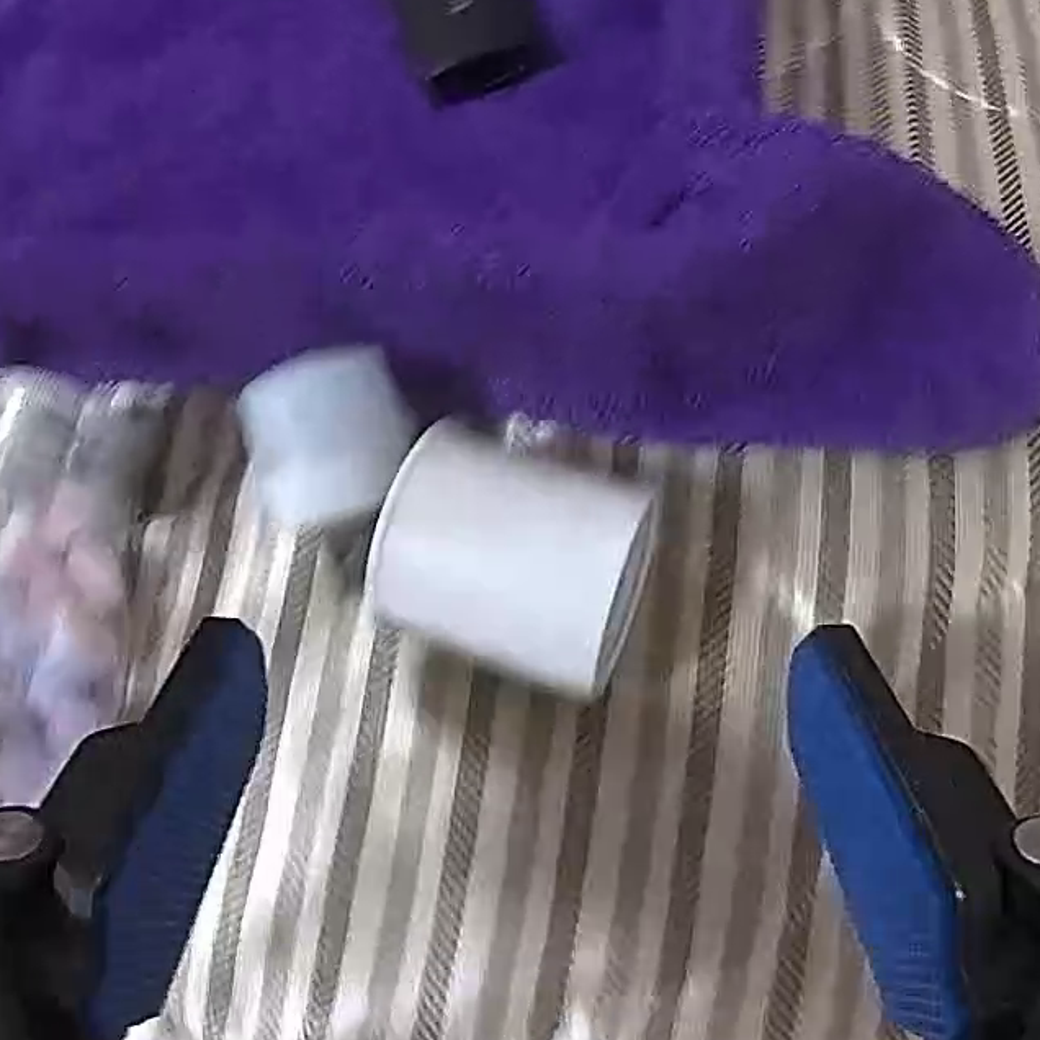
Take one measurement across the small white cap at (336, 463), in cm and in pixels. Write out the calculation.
True size: about 2.6 cm
Edges: (316, 352), (349, 533)
Apparent size = sqrt((349 - 316)^2 + (533 - 352)^2) = 184 px
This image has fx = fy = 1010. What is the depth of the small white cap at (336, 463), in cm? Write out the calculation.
Depth = focal length * true size / apparent size = 1010 * 2.6 / 184 = 14.3 cm
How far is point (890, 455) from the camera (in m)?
0.14
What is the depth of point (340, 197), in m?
0.18
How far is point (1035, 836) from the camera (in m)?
0.07
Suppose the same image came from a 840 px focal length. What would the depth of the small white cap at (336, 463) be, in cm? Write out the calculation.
Depth = focal length * true size / apparent size = 840 * 2.6 / 184 = 11.9 cm
